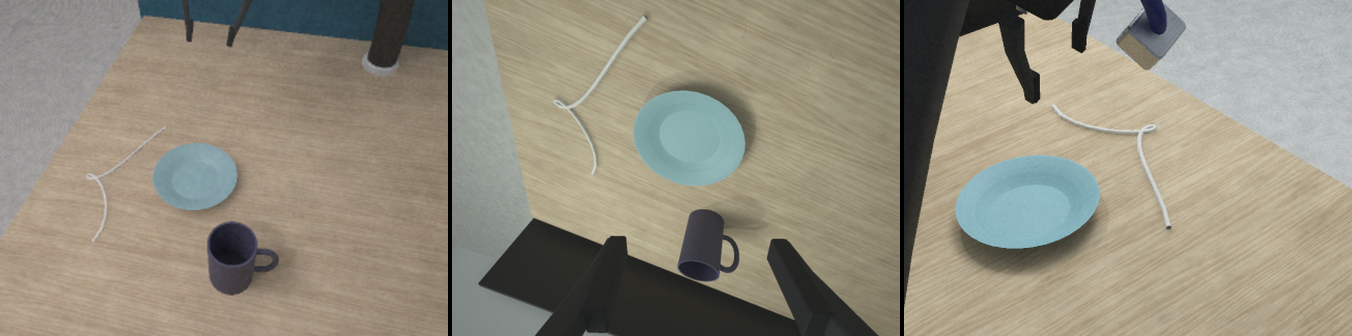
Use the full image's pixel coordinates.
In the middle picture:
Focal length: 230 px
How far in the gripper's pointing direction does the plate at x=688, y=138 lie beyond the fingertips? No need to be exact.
approximately 26 cm
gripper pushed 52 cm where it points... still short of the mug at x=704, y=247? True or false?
false
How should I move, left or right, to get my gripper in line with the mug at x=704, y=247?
right
